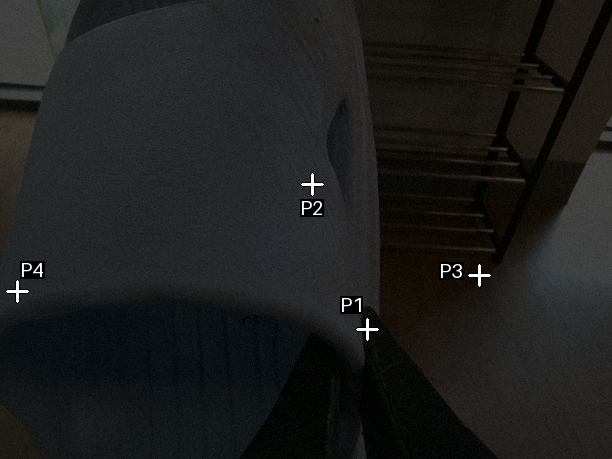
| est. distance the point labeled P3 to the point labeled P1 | 81.4cm |
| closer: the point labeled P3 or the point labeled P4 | the point labeled P4 |
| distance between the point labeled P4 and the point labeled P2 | 5.2cm |
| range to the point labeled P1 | 8.1cm |
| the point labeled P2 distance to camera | 8.0cm |
